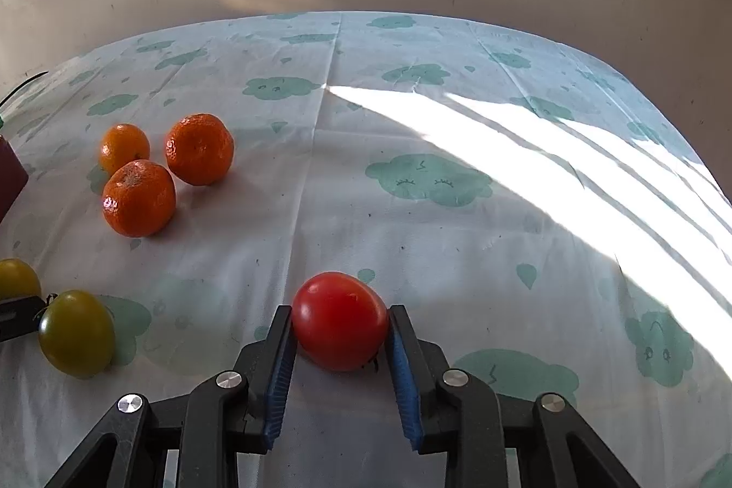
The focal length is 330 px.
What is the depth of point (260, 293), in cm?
13.7
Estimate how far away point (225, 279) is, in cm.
14.1
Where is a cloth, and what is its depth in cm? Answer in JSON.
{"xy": [490, 176], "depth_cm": 18.2}
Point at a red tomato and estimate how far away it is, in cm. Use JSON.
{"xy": [339, 318], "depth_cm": 10.0}
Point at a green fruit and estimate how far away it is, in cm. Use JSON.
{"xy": [76, 331], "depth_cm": 9.5}
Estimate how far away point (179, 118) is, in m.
0.233
